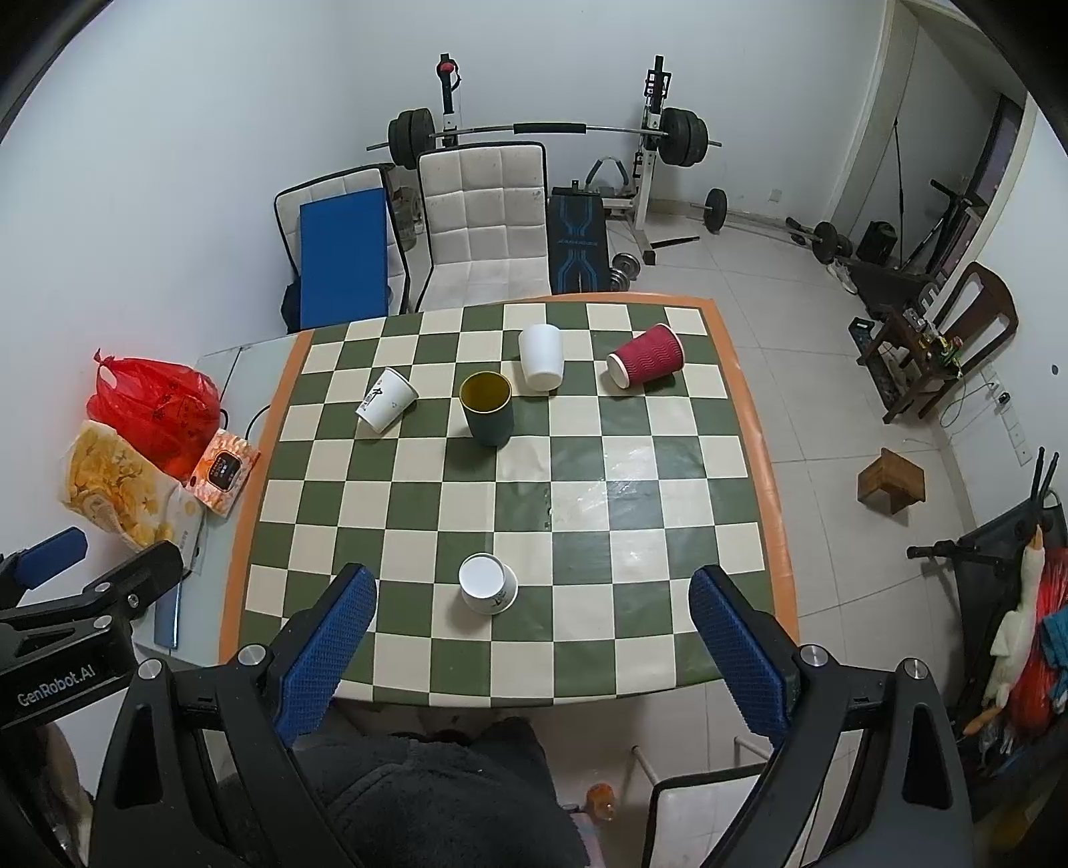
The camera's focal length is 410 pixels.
Q1. Is the plain white cup near 539,342 less wide than 10 centimeters?
A1. Yes

Q2. The red cup near 654,354 stays where it is. Does the white paper cup near 391,396 need to be moved left or right to reach it?
A2. right

Q3. Would a person carrying the dark green cup near 484,393 over to the red cup near 654,354 have to move it toward the right or the left side of the photo?
A3. right

Q4. Would the red cup near 654,354 be too wide for fingers opened to 4 centimeters?
A4. Yes

